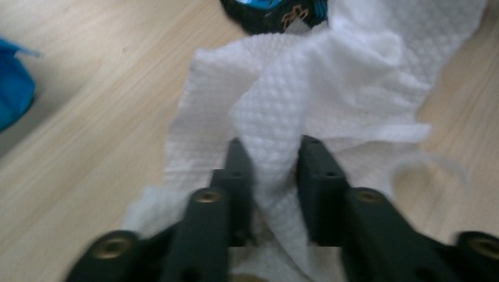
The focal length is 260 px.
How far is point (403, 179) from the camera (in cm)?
11.2
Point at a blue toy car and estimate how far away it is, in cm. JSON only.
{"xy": [264, 15], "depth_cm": 14.0}
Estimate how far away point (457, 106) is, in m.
0.134
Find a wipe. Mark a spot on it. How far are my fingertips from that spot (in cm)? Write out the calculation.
Where the fingertips would meet: at (271, 158), depth ~ 11.4 cm
Wipe: at (333, 85), depth ~ 9.9 cm
Ahead = object depth - fingertip depth = 9.9 - 11.4 = -1.5 cm
Right of the fingertips ~ 2.3 cm
Down from the fingertips ~ -2.9 cm
Straight-line distance = sqrt(ahead**2 + right**2 + down**2) = sqrt((-1.5)**2 + 2.3**2 + (-2.9)**2) = 4.0 cm
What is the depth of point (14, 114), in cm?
11.8
